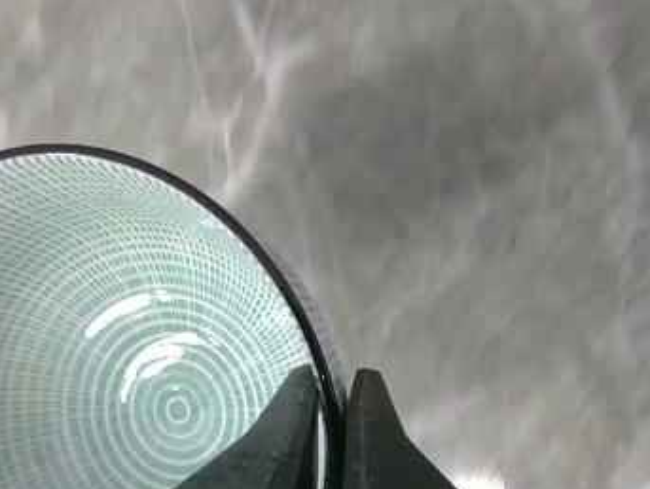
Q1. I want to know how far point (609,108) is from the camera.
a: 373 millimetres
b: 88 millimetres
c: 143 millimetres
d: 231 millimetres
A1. d: 231 millimetres

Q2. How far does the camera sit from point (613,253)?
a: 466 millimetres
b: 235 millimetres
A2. b: 235 millimetres

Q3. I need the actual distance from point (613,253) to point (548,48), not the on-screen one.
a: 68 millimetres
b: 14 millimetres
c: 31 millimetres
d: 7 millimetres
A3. a: 68 millimetres

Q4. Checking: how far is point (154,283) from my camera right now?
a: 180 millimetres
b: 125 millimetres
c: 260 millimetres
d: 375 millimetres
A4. a: 180 millimetres

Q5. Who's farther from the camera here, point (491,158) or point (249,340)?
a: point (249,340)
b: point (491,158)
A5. b: point (491,158)

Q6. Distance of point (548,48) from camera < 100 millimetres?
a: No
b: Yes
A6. a: No

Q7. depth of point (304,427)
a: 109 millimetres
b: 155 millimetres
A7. a: 109 millimetres

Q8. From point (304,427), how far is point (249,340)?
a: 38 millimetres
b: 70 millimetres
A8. b: 70 millimetres

